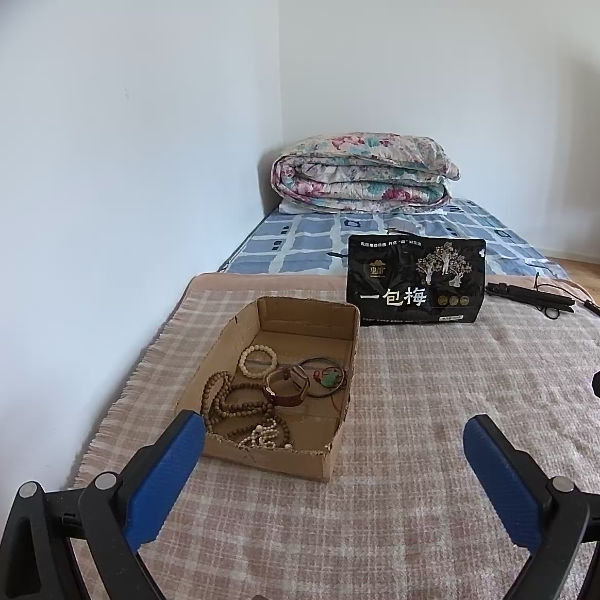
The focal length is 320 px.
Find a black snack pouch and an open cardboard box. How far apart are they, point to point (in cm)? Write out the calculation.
Black snack pouch: at (415, 281), depth ≈ 50.0 cm
Open cardboard box: at (324, 320), depth ≈ 48.5 cm
Difference across the image ≈ 16.0 cm
Depth difference = 50.0 - 48.5 = 1.5 cm
Total distance = √(difference across the image² + depth difference²) = √(16.0² + 1.5²) = 16.1 cm
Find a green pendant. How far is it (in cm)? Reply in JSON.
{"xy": [329, 379], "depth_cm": 41.4}
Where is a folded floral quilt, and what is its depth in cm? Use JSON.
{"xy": [360, 173], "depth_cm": 112.3}
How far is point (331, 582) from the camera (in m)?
0.210
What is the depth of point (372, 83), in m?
1.267
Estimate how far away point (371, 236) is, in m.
0.470
